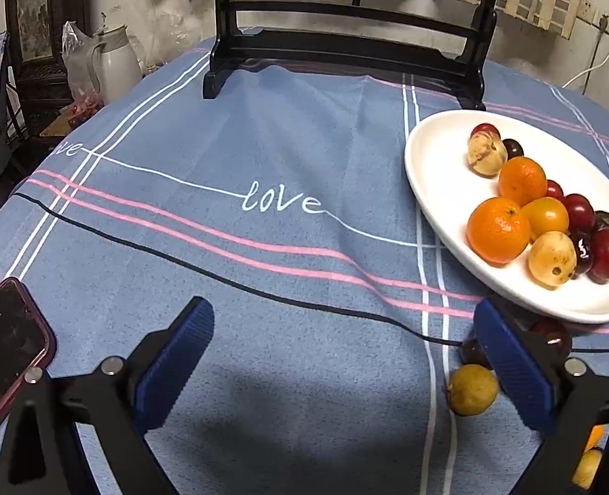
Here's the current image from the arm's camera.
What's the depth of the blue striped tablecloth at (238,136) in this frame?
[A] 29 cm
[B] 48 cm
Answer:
[A] 29 cm
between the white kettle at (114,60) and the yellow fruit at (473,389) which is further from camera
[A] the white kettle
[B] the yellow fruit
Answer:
[A] the white kettle
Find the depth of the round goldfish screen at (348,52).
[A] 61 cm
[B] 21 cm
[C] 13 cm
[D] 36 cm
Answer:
[D] 36 cm
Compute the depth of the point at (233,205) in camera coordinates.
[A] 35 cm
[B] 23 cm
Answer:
[B] 23 cm
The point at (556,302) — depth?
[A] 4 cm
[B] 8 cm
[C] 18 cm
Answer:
[C] 18 cm
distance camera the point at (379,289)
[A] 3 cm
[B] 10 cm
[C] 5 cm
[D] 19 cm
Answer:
[D] 19 cm
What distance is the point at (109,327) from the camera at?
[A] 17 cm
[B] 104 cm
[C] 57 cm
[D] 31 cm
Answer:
[A] 17 cm
